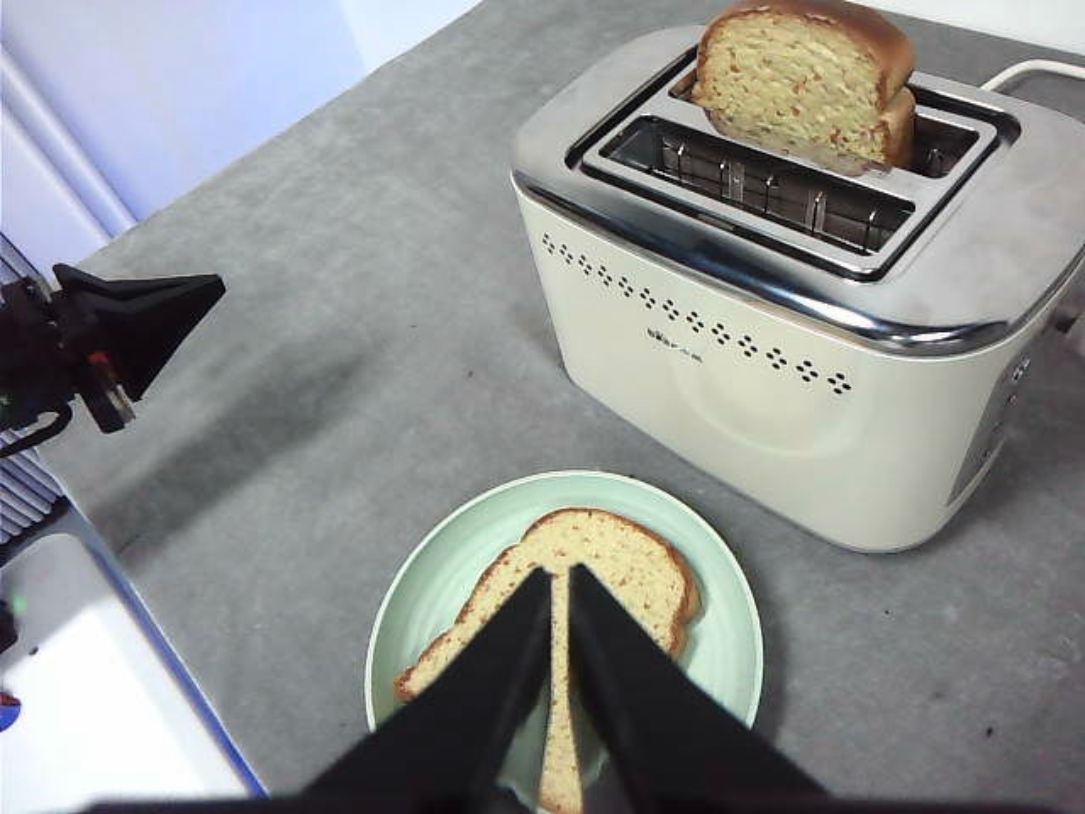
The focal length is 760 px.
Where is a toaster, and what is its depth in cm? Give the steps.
Position in the image: (746, 358)
Edges: (536, 263), (1049, 316)
Apparent size = √((1049 - 536)² + (316 - 263)²) = 516 px
True size ≈ 23.3 cm
Depth = focal length × true size / apparent size = 760 × 23.3 / 516 = 34.3 cm
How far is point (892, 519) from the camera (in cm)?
36.3
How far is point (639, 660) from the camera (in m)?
0.089
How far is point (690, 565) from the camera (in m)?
0.409
